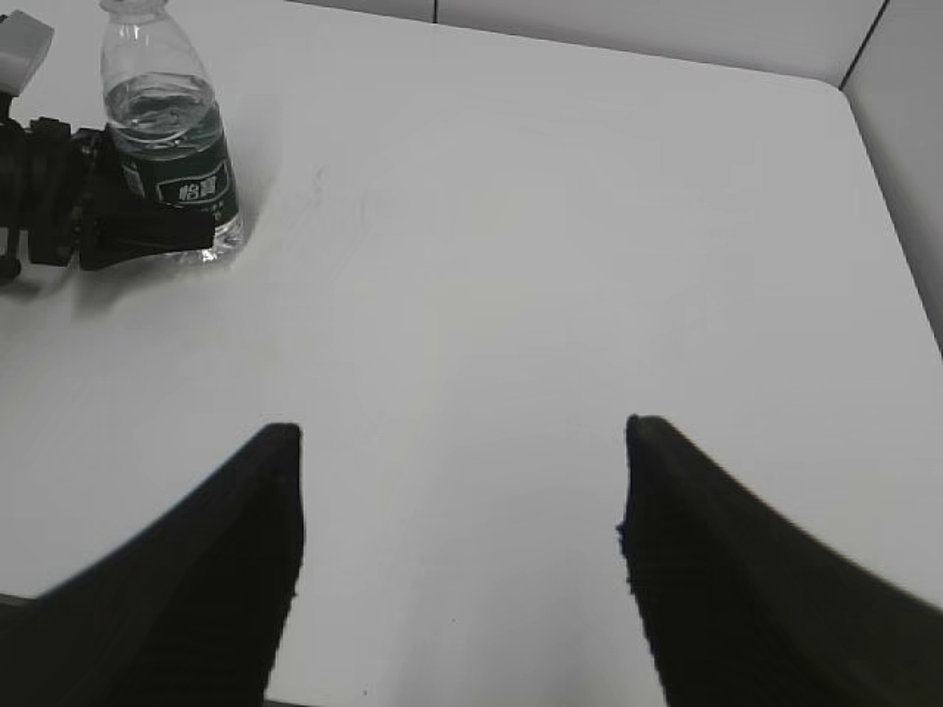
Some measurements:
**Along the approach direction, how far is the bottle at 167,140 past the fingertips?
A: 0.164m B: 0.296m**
B

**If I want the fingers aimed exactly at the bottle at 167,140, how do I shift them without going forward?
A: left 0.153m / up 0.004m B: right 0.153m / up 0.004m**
A

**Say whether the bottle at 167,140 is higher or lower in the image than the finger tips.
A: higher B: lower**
A

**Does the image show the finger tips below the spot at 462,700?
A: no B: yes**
A

